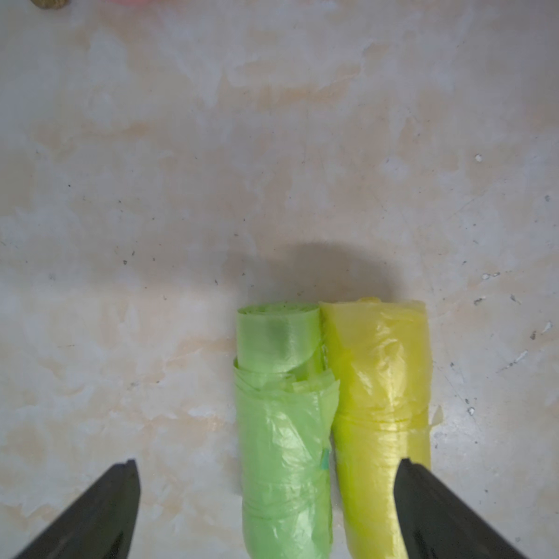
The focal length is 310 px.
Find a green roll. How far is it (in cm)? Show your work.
Position in the image: (288, 391)
Edges: (238, 430), (330, 430)
Size in pixels = 330 − 238 = 92 px
True size ≈ 4.6 cm
Depth = focal length × true size ÷ size in pixels = 310 × 4.6 ÷ 92 = 15.5 cm
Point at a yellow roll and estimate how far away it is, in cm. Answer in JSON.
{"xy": [375, 334], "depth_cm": 14.8}
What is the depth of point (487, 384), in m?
0.193
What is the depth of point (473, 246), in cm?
18.3
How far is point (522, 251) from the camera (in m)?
0.182
